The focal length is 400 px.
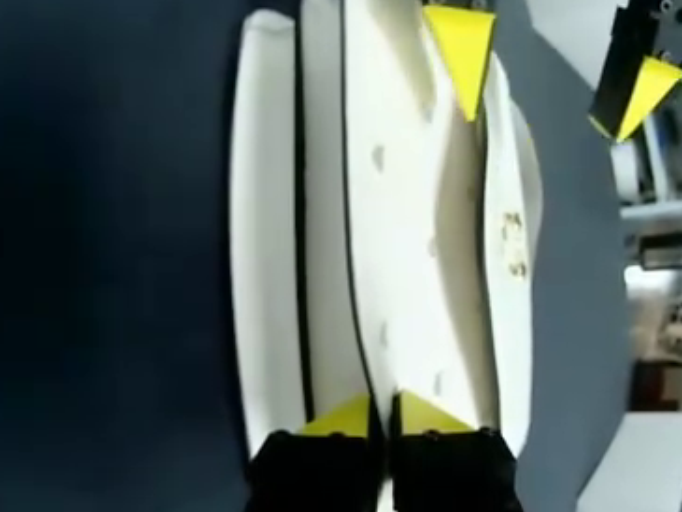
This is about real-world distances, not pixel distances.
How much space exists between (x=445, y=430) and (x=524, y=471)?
0.27 m

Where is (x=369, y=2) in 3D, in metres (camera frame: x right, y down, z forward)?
(0.008, -0.086, 0.116)

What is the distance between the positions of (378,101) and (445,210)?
46mm

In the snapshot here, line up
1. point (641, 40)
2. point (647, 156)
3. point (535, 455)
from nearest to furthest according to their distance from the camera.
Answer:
point (641, 40), point (535, 455), point (647, 156)

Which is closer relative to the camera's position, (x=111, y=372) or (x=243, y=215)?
(x=111, y=372)

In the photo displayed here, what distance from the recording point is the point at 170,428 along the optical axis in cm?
11.6

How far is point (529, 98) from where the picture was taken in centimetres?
32.0

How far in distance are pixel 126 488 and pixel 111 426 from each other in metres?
0.02

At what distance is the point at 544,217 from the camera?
1.027 feet

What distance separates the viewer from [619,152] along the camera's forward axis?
6.092ft

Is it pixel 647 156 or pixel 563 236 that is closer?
pixel 563 236

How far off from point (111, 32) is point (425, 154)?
0.12 meters

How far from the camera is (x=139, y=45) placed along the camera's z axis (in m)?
0.11

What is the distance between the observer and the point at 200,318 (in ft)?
0.42

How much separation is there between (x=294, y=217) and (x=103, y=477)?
11.5 cm

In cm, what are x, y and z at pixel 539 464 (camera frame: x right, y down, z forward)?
(17.4, 19.2, 29.1)

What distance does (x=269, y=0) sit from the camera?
15.0cm

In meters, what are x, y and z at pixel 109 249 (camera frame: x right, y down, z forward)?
(-0.073, -0.001, 0.109)

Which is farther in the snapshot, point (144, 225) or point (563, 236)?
point (563, 236)

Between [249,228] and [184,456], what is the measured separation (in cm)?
8.4

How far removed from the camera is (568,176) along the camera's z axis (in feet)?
1.22

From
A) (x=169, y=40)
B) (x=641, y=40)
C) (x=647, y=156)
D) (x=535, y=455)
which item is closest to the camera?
(x=641, y=40)

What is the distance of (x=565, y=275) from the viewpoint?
1.113 feet
